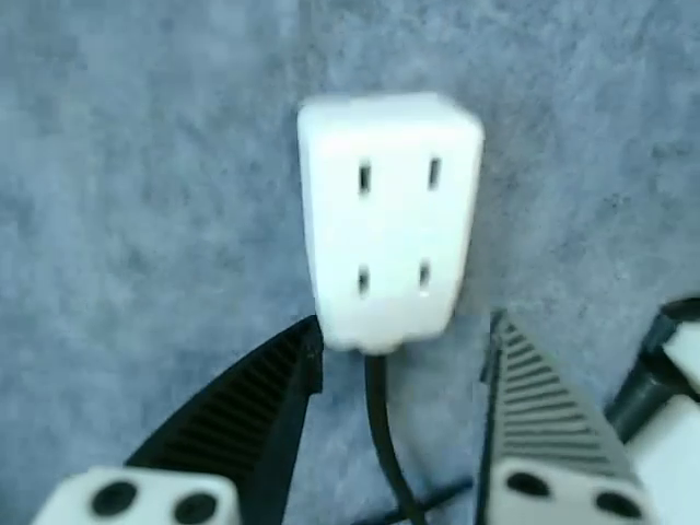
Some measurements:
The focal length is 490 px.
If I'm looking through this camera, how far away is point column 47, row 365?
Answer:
4.3 in
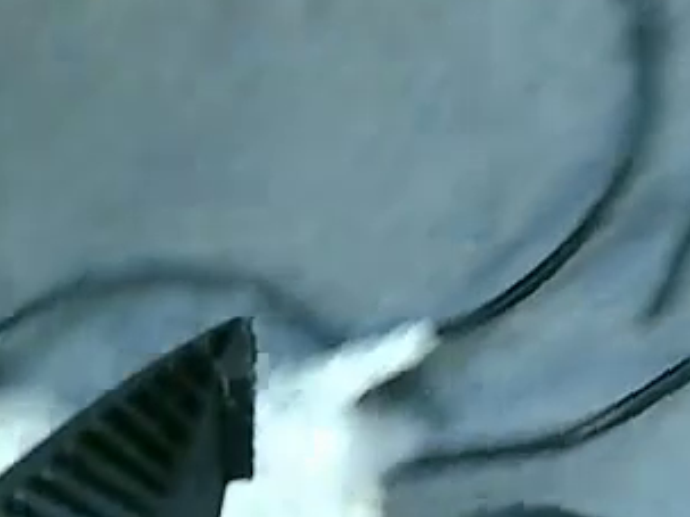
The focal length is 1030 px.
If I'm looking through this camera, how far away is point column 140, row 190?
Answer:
9.6 in
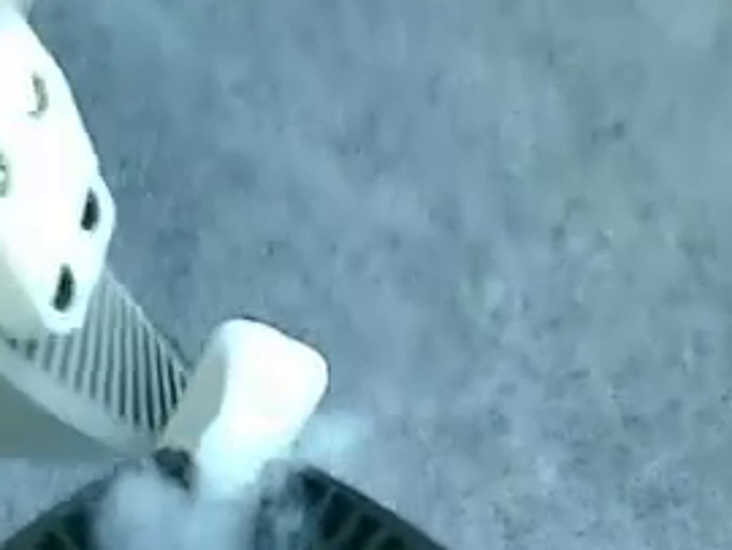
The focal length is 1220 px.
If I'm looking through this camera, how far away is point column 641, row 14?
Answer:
10.5 in
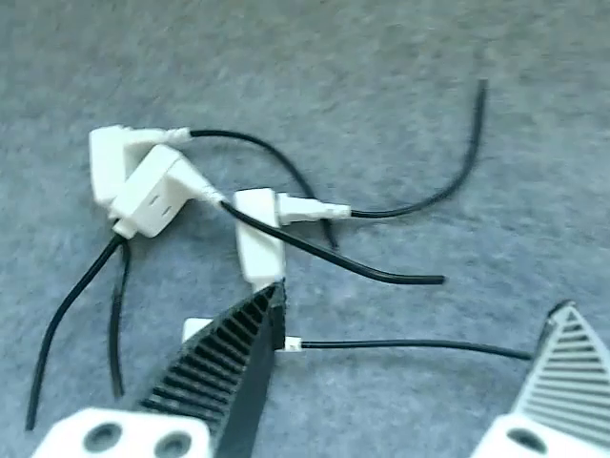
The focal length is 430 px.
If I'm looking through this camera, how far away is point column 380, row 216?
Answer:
9.4 in
